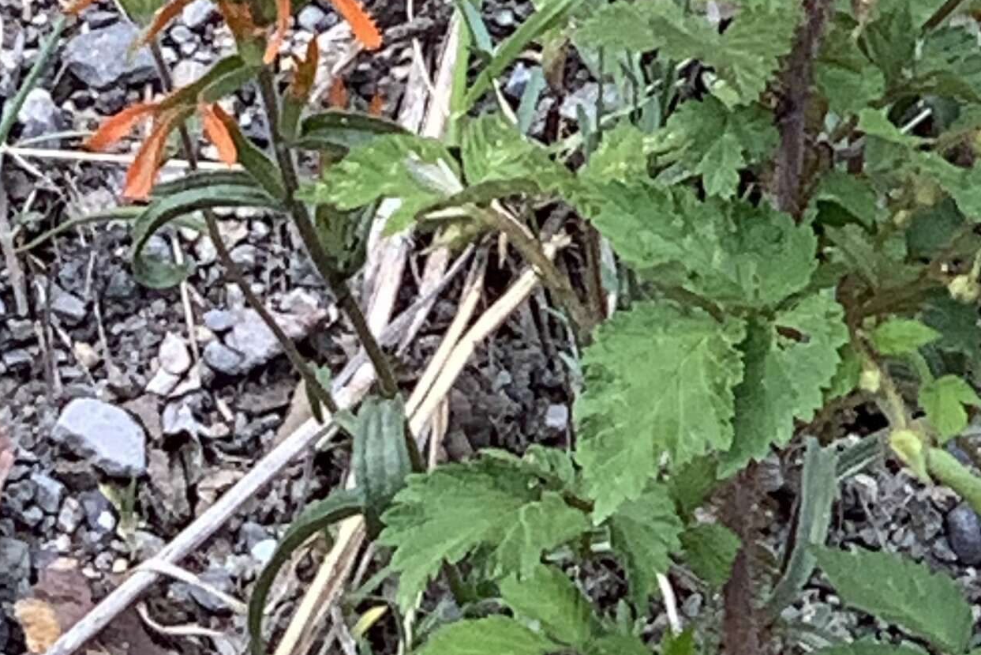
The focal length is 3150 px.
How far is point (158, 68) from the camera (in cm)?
78.7
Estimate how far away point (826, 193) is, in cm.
58.7
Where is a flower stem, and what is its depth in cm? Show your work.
Pixel: (319, 249)
Edge pixels: (257, 80), (419, 456)
Span in pixels = sqrt((419 - 257)^2 + (456 - 80)^2) = 409 px
Real span ≈ 8.5 cm
Depth = focal length * real span / span in pixels = 3150 * 8.5 / 409 = 65.5 cm
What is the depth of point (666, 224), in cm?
55.8
